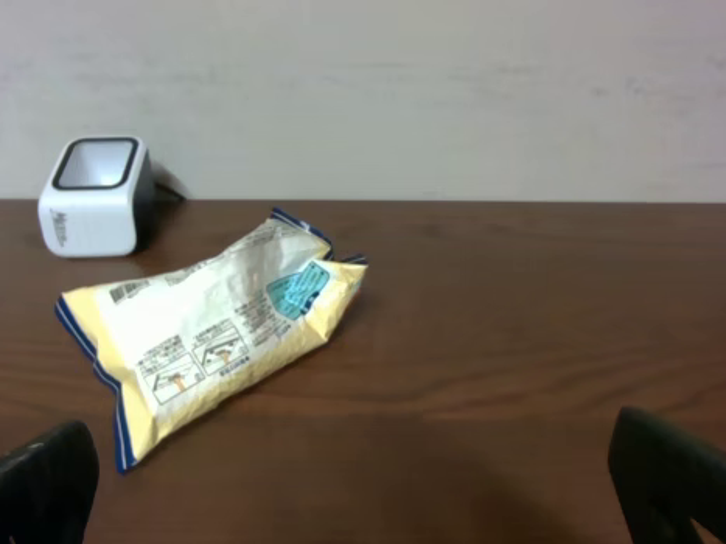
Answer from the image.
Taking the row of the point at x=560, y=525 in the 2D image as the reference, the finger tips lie above it.
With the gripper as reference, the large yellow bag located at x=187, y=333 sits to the left.
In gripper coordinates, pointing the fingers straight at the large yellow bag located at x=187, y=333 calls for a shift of 3.9 in left and 3.6 in down.
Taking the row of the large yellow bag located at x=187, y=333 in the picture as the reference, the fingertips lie below it.
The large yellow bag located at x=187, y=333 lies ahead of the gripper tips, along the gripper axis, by 7.9 in.
